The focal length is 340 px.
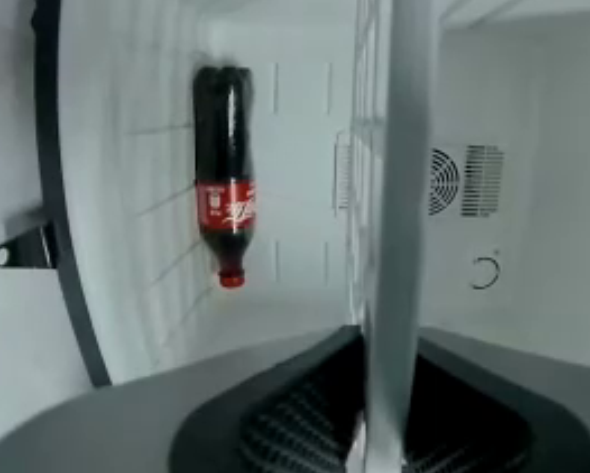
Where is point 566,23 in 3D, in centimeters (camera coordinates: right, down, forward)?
(24.4, -19.0, 20.5)

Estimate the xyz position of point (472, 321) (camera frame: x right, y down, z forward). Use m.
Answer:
(0.221, 0.118, 0.401)

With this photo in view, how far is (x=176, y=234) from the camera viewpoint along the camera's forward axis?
13.12 inches

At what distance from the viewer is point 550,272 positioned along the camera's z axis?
31.0 centimetres

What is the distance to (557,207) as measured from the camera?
0.959 ft

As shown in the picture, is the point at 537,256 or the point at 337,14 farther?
the point at 537,256

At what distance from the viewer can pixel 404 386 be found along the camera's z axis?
8.2 cm

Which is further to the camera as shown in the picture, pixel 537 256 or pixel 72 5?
pixel 537 256

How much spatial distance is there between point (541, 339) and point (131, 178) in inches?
17.27

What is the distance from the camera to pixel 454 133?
341mm

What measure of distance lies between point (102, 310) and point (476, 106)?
1.330 ft

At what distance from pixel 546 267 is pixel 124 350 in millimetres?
418

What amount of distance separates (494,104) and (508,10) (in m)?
0.132

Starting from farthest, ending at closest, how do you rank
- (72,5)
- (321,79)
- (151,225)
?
(321,79) > (151,225) > (72,5)

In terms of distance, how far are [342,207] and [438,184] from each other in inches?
4.60

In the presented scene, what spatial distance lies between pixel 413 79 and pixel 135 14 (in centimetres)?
25.5

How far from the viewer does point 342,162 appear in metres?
0.374

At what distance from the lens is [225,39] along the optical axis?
0.339 m

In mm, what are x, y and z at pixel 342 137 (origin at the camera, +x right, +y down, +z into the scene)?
(50, -109, 363)

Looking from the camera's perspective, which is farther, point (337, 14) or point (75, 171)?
point (337, 14)

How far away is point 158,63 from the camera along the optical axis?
26.0 centimetres

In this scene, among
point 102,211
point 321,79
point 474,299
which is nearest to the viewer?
point 102,211

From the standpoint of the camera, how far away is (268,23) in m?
0.320
